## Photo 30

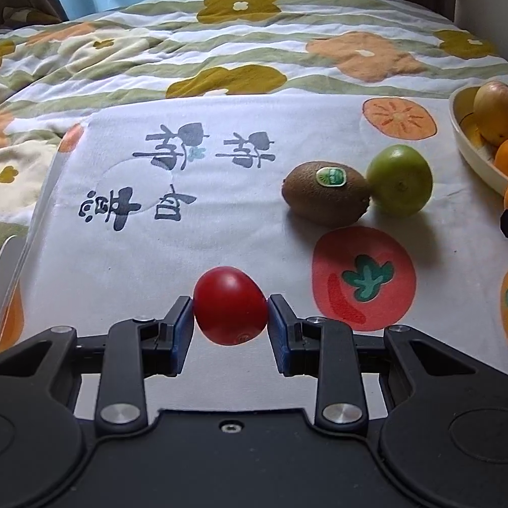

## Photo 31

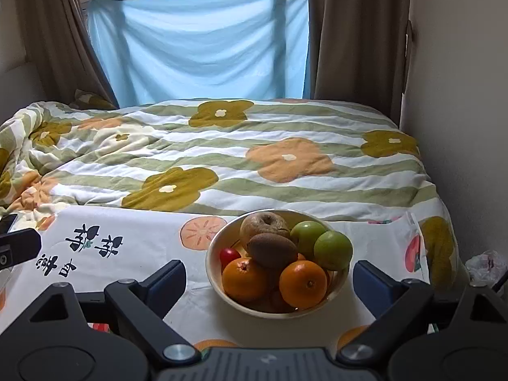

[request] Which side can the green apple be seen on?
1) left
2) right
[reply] 2) right
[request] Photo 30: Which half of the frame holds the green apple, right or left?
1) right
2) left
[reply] 1) right
